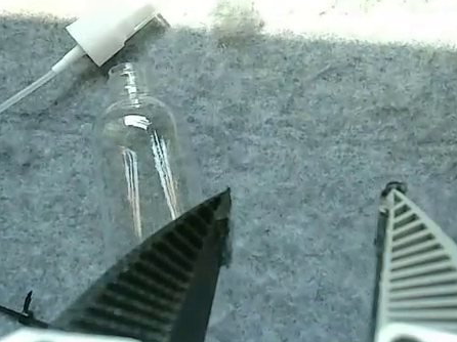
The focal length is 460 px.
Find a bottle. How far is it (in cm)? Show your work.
Location: (148, 181)
Opposite edges: (98, 165), (189, 155)
Span in pixels = √((189 - 98)² + (165 - 155)²) = 92 px
Actual span ≈ 4.4 cm
Distance from the camera = focal length × actual span / span in pixels = 460 × 4.4 / 92 = 22.0 cm
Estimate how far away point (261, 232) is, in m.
0.203
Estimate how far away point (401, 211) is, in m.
0.118
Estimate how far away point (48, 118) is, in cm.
22.5
